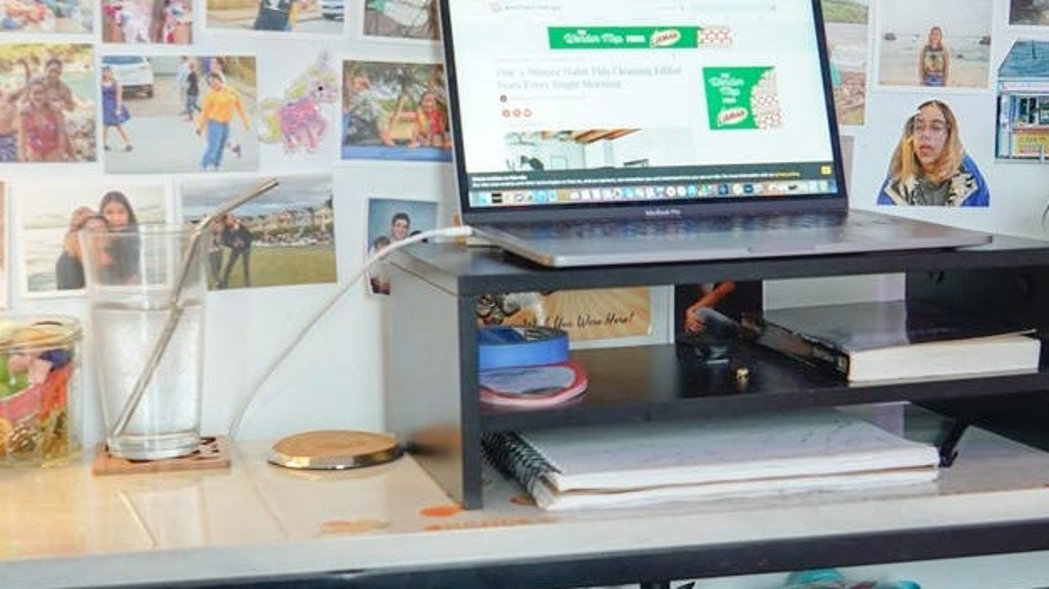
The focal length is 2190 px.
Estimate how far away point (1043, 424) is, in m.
1.46
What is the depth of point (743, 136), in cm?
153.8
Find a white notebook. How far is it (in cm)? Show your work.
Location: (710, 457)
Edges: (492, 460), (931, 452)
Size in the image = √((931 - 492)² + (460 - 452)²) = 439 px
Real size ≈ 27.3 cm
Distance = focal length · real size / size in the image = 2190 · 27.3 / 439 = 136.2 cm
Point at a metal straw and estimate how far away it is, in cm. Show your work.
Location: (176, 302)
Edges: (106, 439), (263, 181)
Size in the image = √((263 - 106)² + (439 - 181)²) = 302 px
Real size ≈ 20.1 cm
Distance = focal length · real size / size in the image = 2190 · 20.1 / 302 = 145.8 cm
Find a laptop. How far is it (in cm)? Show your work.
Location: (649, 111)
Edges: (445, 46), (989, 236)
Size in the image = √((989 - 445)² + (236 - 46)²) = 576 px
Real size ≈ 39.8 cm
Distance = focal length · real size / size in the image = 2190 · 39.8 / 576 = 151.3 cm
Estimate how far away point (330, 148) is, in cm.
155.0
